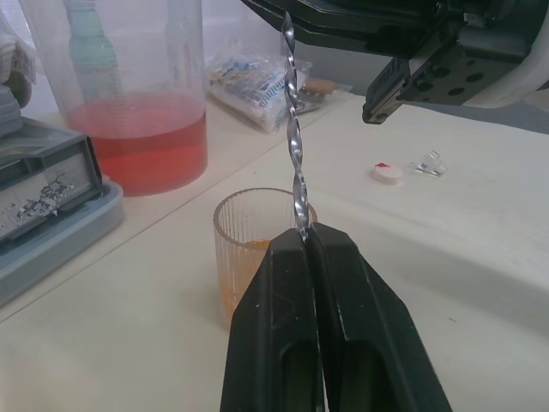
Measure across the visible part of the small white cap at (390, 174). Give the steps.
Real span: about 3.8 cm
Edge pixels: (373, 170), (402, 178)
Apparent span = sqrt((402 - 373)^2 + (178 - 170)^2) = 30 px
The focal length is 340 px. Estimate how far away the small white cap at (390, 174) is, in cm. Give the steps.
Distance = focal length * real span / apparent span = 340 * 3.8 / 30 = 43.1 cm
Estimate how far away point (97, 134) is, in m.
0.353
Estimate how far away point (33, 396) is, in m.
0.215
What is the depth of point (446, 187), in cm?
43.3
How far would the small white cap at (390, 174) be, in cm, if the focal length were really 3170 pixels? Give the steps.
Distance = focal length * real span / apparent span = 3170 * 3.8 / 30 = 401.5 cm
